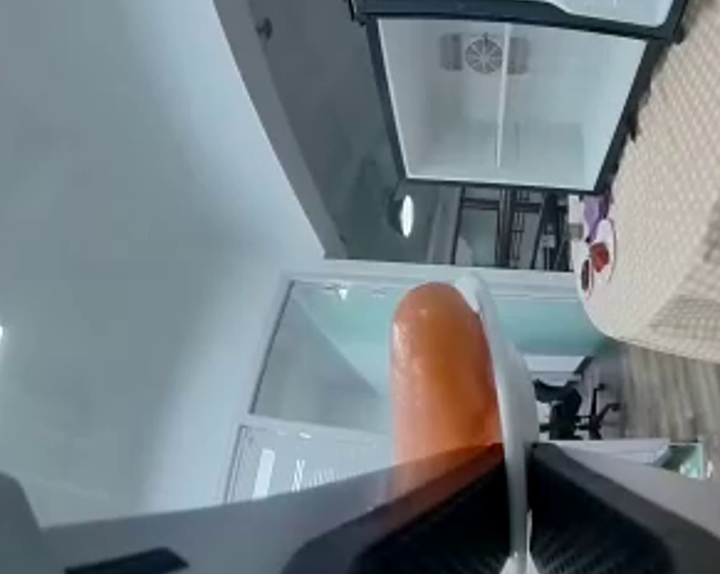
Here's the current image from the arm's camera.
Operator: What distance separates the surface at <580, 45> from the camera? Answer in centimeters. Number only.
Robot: 52.4
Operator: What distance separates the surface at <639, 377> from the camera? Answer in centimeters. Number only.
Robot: 166.4
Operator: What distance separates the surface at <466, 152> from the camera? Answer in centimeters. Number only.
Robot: 71.8
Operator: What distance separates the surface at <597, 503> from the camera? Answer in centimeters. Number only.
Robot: 6.4
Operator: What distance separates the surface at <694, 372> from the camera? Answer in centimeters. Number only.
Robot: 110.9
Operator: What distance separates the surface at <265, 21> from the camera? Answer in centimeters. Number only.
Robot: 255.8
